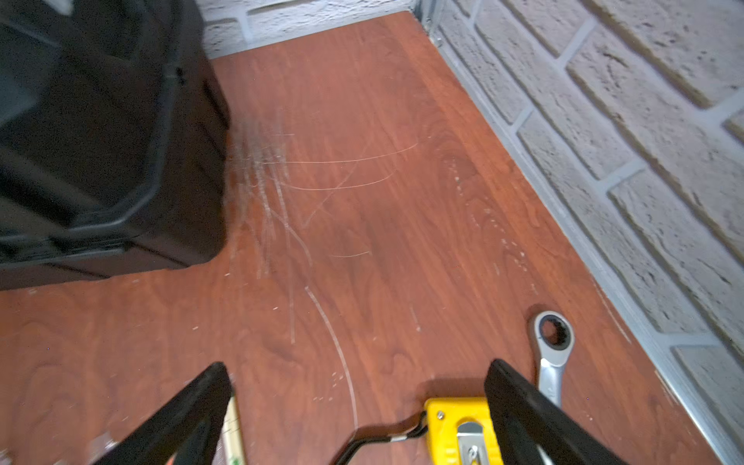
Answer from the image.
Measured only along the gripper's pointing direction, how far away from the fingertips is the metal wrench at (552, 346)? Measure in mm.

91 mm

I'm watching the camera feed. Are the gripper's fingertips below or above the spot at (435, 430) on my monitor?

Above

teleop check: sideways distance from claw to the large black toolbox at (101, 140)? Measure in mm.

Left: 132 mm

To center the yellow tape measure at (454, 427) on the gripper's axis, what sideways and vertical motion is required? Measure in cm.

Right: 6.1 cm and down: 10.3 cm

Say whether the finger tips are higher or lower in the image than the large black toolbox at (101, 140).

Lower

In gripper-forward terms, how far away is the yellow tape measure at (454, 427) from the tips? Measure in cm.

4.1 cm

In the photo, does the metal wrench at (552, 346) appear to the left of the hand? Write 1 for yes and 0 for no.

0

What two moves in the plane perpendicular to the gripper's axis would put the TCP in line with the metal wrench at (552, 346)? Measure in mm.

Right: 155 mm and down: 88 mm

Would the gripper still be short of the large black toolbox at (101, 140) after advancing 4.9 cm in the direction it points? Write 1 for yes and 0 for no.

1

